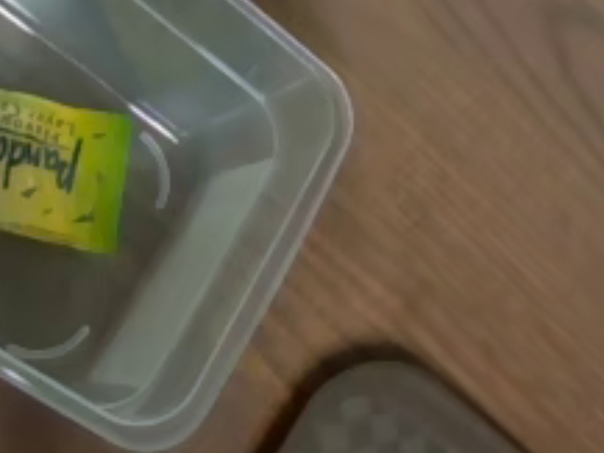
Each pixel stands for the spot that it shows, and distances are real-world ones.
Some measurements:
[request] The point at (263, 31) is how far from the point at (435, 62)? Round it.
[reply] 18 cm
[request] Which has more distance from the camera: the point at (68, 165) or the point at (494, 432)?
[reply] The point at (494, 432)
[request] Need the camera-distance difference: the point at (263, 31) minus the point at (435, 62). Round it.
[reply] -16 cm
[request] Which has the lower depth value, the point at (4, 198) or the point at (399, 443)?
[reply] The point at (4, 198)
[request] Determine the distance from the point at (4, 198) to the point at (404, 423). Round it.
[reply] 19 cm
